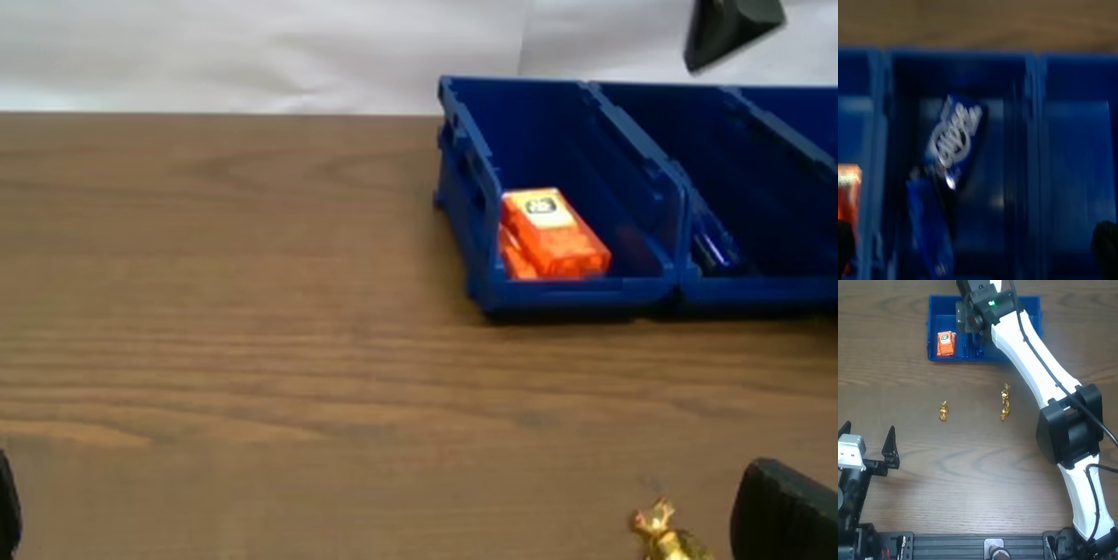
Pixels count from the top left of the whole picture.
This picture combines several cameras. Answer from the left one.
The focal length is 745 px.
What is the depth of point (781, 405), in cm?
35.7
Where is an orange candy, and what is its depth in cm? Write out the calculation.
Location: (553, 237)
Endpoints: (500, 235), (593, 232)
Apparent span = √((593 − 500)² + (235 − 232)²) = 93 px
Physical span ≈ 4.9 cm
Distance = focal length × physical span ÷ apparent span = 745 × 4.9 ÷ 93 = 39.3 cm
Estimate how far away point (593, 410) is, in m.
0.349
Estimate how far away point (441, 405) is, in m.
0.348
